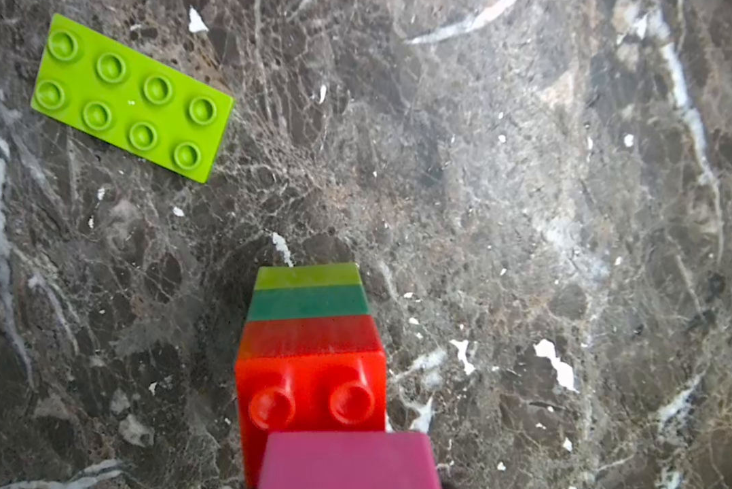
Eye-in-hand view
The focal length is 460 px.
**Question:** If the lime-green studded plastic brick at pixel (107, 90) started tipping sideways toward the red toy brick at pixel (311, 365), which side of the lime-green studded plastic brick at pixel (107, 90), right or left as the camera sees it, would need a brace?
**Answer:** right

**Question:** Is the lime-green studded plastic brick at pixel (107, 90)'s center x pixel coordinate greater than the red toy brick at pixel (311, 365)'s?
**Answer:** no

